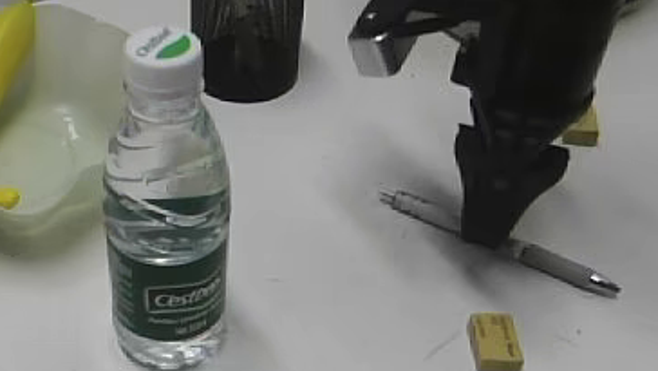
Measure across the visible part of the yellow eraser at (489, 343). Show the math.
Actual size ≈ 2.4 cm
Edge pixels: (470, 343), (517, 343)
Size in pixels = 517 - 470 = 47 px
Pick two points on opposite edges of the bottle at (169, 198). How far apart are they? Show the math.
Actual size ≈ 5.4 cm
Edge pixels: (105, 198), (228, 198)
Size in pixels = 228 - 105 = 123 px
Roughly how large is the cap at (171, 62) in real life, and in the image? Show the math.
Actual size ≈ 3.0 cm
Edge pixels: (125, 62), (201, 62)
Size in pixels = 201 - 125 = 76 px
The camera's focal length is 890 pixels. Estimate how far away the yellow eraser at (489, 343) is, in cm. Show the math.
Distance from the camera = focal length × actual size / size in pixels = 890 × 2.4 / 47 = 45.4 cm
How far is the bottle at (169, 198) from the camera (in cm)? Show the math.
Distance from the camera = focal length × actual size / size in pixels = 890 × 5.4 / 123 = 39.1 cm
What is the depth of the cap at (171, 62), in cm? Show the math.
Distance from the camera = focal length × actual size / size in pixels = 890 × 3.0 / 76 = 35.1 cm
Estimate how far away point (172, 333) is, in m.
0.432
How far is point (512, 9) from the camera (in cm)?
39.9
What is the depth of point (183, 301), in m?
0.417
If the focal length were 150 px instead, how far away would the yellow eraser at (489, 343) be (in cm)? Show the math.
Distance from the camera = focal length × actual size / size in pixels = 150 × 2.4 / 47 = 7.7 cm
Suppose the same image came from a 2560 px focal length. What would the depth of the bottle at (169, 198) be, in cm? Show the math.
Distance from the camera = focal length × actual size / size in pixels = 2560 × 5.4 / 123 = 112.4 cm
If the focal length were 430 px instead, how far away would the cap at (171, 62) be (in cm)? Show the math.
Distance from the camera = focal length × actual size / size in pixels = 430 × 3.0 / 76 = 17.0 cm
